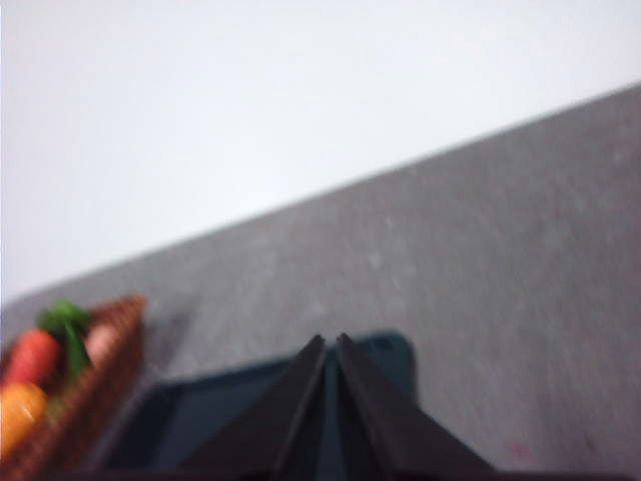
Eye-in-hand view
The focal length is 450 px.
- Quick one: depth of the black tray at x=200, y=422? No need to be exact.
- 376 mm
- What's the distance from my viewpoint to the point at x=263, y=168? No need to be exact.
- 751 mm
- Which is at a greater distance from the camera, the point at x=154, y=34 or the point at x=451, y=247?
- the point at x=154, y=34
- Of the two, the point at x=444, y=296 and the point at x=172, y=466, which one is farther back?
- the point at x=444, y=296
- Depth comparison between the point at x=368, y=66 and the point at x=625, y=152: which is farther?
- the point at x=368, y=66
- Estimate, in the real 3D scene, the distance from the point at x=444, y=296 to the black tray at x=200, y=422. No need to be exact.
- 234 mm
